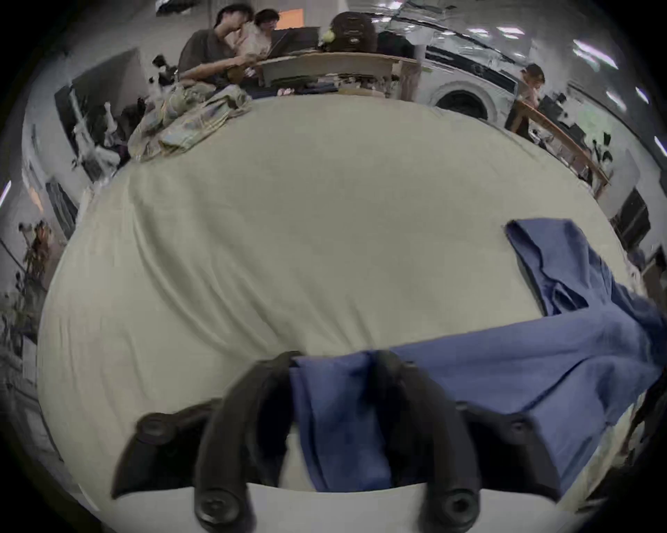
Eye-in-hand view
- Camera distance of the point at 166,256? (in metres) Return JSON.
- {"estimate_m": 0.143}
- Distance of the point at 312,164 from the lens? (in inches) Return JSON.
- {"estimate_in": 8.2}
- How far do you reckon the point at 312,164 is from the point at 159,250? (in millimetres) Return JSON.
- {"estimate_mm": 189}
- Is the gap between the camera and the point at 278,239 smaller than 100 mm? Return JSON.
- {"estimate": false}
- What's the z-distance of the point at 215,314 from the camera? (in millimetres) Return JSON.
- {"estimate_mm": 118}
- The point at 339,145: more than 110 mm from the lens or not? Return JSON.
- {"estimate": true}
